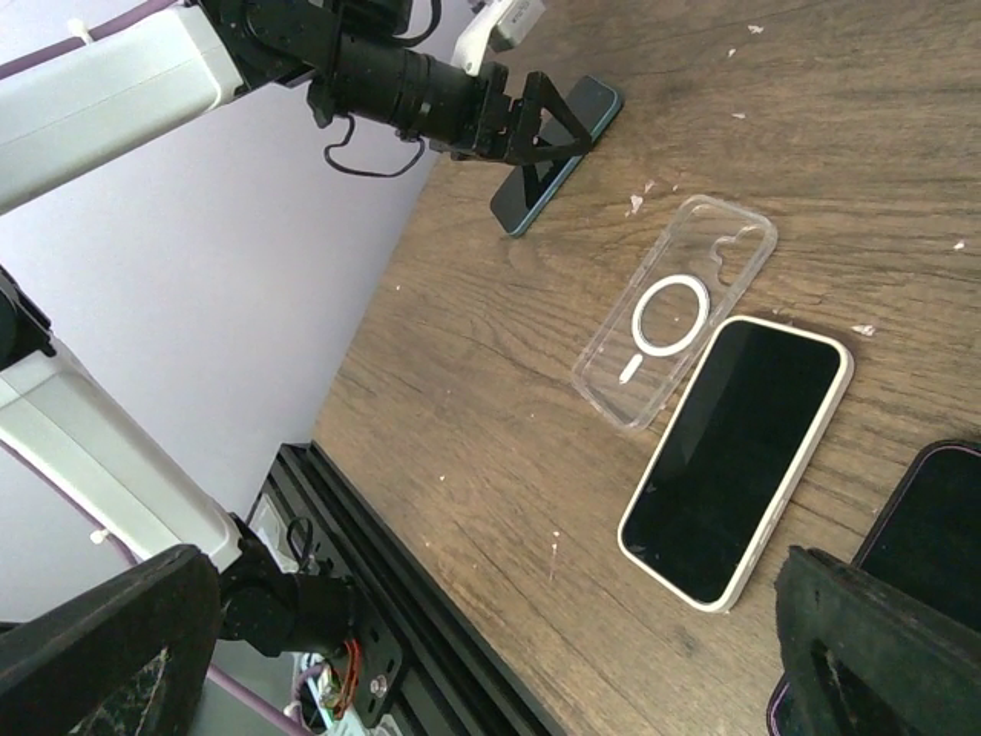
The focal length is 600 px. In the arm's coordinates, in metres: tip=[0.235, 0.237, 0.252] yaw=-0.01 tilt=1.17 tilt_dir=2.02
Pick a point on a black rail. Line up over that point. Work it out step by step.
Black rail: at (414, 614)
Where the gripper would land: (927, 669)
Offset right in the image ≈ -0.345 m
Offset up in the image ≈ 0.055 m
Image right, in the arm's axes = (cos(yaw), sin(yaw)) = (cos(-0.01), sin(-0.01)) = (1.000, -0.010)
Image up, in the arm's axes = (-sin(yaw), cos(yaw)) = (0.010, 1.000)
Move = offset right × image right + offset up × image up = -0.345 × (1.000, -0.010) + 0.055 × (0.010, 1.000) = (-0.344, 0.058) m
Goal = tip + move = (0.235, 0.237) + (-0.344, 0.058) = (-0.109, 0.295) m
Distance to move = √((-0.344)² + 0.058²) = 0.349 m
Already lined up (within 0.02 m)? 0.349 ≥ 0.02, so no
